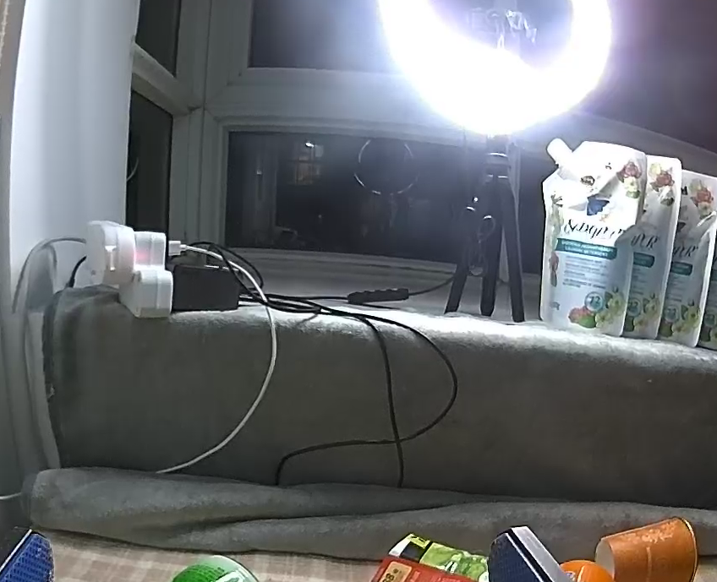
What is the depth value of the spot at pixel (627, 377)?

45.0 cm

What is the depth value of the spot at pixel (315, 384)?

43.9 cm

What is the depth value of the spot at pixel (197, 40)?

107.9 cm

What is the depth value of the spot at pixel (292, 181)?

121.5 cm

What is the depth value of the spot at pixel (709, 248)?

55.7 cm

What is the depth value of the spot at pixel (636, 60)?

119.8 cm

